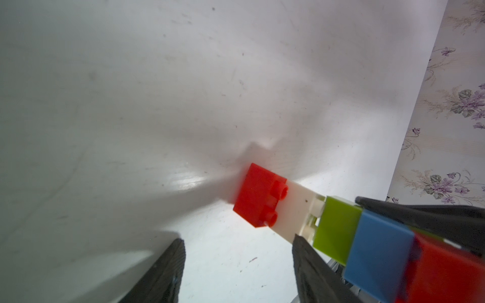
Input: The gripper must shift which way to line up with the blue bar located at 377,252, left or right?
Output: right
